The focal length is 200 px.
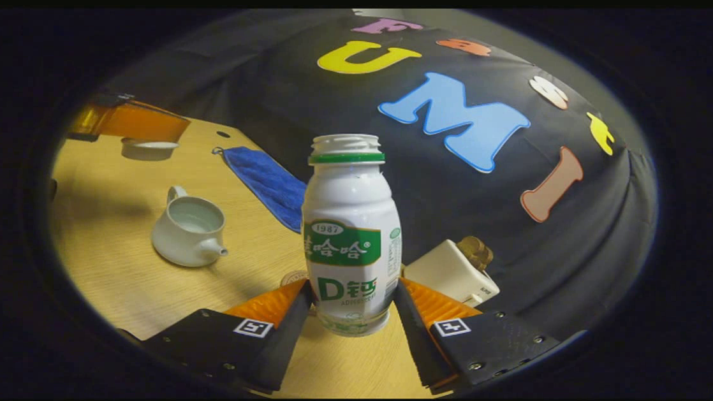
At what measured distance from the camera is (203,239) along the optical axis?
13.0 cm

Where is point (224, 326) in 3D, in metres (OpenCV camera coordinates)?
(-0.059, 0.063, 0.051)

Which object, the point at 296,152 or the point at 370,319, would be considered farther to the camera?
the point at 296,152

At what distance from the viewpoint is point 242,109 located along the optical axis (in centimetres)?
57.7

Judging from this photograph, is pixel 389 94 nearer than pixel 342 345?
No

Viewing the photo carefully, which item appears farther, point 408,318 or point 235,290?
point 235,290

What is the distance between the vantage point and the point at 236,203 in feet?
0.938

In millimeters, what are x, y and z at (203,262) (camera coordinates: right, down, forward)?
(-159, 70, 141)

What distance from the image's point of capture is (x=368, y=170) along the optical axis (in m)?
0.102

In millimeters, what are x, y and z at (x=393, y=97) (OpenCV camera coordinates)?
(111, -336, 463)

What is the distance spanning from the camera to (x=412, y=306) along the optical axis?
0.095 m

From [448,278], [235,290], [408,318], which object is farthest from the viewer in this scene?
[448,278]

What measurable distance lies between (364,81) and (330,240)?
0.589 meters

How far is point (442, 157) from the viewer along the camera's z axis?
448mm

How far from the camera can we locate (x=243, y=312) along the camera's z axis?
7.4 cm

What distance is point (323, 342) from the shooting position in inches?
6.33

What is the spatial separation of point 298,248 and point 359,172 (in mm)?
248

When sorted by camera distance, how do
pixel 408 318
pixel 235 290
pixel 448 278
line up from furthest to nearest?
pixel 448 278 > pixel 235 290 > pixel 408 318

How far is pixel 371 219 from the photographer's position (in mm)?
96

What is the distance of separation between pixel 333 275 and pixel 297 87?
71.3cm

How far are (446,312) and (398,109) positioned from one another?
52.5cm

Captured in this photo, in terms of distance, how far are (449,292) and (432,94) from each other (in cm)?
55.9

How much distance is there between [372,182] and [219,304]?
0.188 m
